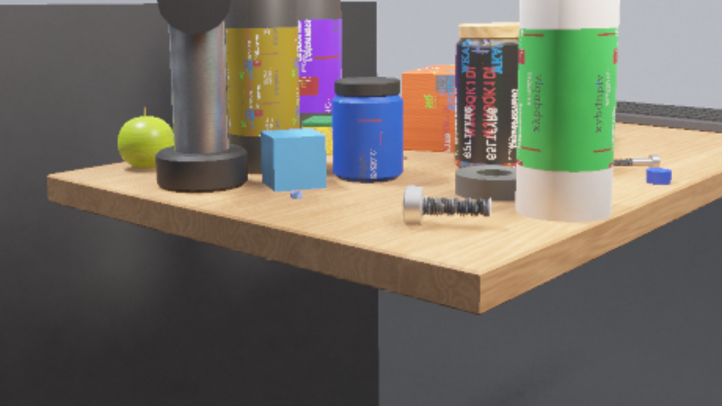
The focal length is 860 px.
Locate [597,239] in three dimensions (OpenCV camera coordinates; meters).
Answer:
(0.184, 0.028, 0.689)

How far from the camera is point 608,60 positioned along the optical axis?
0.67 metres

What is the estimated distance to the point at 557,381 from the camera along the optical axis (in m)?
2.65

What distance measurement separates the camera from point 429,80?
100.2 centimetres

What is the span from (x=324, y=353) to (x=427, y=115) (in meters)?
0.85

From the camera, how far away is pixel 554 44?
0.66m

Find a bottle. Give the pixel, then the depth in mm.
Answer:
(568, 52), 658 mm

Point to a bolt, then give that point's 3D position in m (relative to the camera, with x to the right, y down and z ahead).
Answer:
[438, 206], at (0.059, 0.002, 0.670)

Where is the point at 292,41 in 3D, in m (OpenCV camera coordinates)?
(-0.070, -0.166, 0.877)

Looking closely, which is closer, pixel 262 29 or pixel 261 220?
pixel 261 220

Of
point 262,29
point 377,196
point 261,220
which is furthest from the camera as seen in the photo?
point 262,29

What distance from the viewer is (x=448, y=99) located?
999 millimetres

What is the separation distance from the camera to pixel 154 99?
1337mm

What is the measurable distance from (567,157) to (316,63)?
0.46 meters

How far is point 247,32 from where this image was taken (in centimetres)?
85.7

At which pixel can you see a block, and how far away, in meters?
[294, 159], 0.803 meters

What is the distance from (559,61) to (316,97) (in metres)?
0.46

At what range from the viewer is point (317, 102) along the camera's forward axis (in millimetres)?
1070

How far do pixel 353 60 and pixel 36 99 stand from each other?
68.3 cm

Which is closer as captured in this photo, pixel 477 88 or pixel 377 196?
pixel 377 196
